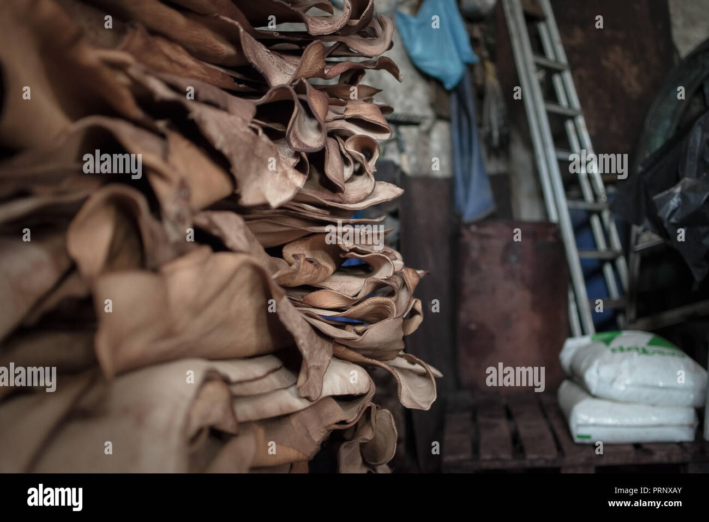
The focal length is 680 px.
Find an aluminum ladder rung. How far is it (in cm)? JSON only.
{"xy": [600, 254], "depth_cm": 305.9}
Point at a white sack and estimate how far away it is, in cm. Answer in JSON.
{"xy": [634, 368], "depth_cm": 224.6}
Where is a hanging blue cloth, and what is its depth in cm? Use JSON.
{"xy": [468, 155], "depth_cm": 311.6}
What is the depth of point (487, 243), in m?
2.796
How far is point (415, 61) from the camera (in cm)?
302.8
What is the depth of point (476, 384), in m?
2.793
